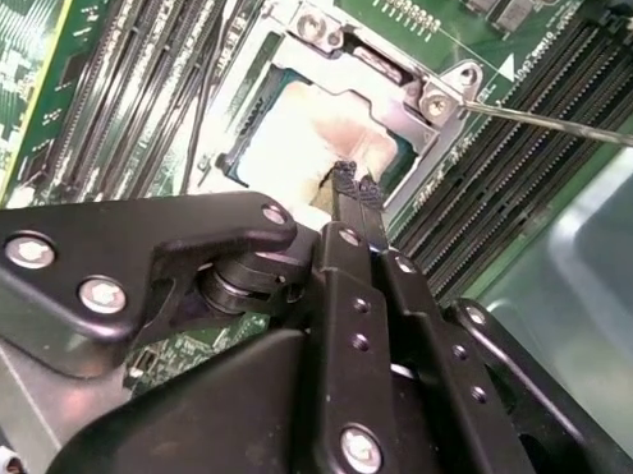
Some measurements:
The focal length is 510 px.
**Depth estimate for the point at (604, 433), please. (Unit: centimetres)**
9.7 centimetres from the camera.

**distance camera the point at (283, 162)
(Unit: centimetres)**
Approximately 16.8 centimetres.

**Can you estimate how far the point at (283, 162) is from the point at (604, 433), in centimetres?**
Best guess: 11.5 centimetres.

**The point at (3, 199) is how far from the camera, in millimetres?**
149 millimetres or so.

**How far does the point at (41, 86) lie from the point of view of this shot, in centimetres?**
Roughly 12.8 centimetres.

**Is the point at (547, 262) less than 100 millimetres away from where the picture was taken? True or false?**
false

